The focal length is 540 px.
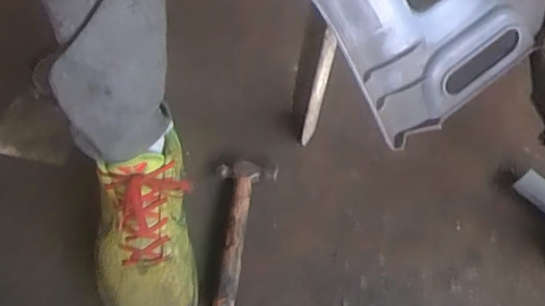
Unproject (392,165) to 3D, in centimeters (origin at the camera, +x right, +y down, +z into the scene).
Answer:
(15.2, 1.6, 67.8)

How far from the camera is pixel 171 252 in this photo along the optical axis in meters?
0.579

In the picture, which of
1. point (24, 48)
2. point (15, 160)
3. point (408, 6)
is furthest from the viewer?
point (24, 48)

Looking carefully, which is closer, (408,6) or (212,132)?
(408,6)

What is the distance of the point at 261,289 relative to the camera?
23.95 inches

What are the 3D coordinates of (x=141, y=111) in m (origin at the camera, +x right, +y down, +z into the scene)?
(-0.125, -0.039, 0.519)

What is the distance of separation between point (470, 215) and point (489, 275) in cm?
7.7

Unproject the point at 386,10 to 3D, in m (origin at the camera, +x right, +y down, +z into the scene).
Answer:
(0.064, -0.080, 0.304)

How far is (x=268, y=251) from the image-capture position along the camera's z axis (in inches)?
24.87

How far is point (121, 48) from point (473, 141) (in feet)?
1.503

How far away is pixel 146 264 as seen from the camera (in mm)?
575

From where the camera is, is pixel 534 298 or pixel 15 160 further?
pixel 15 160

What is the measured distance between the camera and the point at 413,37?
31.2 centimetres

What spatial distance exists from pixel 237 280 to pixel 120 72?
0.861 feet

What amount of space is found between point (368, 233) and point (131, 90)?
0.322 metres

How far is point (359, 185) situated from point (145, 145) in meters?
0.271

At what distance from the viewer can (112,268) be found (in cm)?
57.9

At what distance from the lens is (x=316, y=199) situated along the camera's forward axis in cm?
66.5

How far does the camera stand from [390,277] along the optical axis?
0.619m

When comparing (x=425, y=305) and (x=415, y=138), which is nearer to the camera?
(x=425, y=305)

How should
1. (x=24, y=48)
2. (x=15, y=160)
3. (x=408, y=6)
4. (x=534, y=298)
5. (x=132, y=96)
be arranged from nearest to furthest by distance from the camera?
(x=408, y=6), (x=132, y=96), (x=534, y=298), (x=15, y=160), (x=24, y=48)

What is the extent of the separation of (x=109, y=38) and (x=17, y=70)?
1.474ft

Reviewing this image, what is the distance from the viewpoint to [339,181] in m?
0.672
